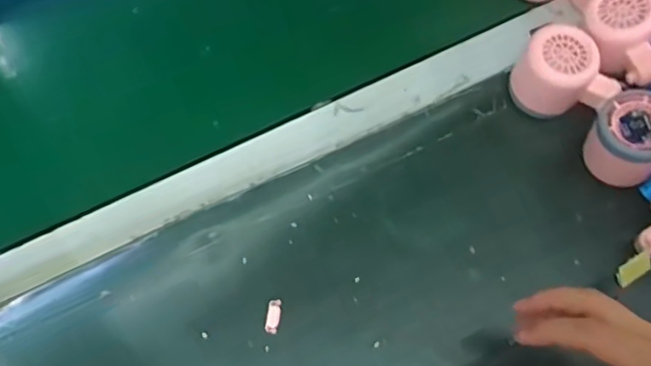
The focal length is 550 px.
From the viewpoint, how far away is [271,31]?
914mm

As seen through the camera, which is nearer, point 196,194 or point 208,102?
point 196,194

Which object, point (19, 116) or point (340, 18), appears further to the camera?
point (340, 18)

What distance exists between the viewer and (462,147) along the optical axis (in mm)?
447

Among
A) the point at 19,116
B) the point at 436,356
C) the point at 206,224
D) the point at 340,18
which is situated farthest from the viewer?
the point at 340,18

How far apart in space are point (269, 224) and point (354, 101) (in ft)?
0.417

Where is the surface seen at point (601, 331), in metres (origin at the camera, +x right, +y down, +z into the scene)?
(0.145, 0.078, 0.270)

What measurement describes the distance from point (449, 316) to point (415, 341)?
0.105ft

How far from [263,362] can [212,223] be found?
11.1 cm

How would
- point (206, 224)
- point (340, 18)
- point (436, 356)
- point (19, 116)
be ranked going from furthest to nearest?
point (340, 18) > point (19, 116) > point (206, 224) > point (436, 356)

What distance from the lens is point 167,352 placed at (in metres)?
0.391

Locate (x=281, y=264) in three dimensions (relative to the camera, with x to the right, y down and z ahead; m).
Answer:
(-0.032, 0.062, 0.412)

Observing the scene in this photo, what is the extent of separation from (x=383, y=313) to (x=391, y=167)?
0.117m

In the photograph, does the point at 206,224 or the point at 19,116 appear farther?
the point at 19,116

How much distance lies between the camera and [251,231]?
0.422m

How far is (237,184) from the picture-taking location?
1.452ft

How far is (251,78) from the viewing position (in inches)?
37.40

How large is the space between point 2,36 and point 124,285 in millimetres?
439

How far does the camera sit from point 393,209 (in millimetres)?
424

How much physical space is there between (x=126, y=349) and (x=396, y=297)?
0.644 ft

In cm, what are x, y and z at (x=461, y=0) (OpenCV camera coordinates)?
(20.7, -27.4, 84.2)

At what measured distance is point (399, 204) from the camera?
42.6 cm

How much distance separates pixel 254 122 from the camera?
39.90 inches
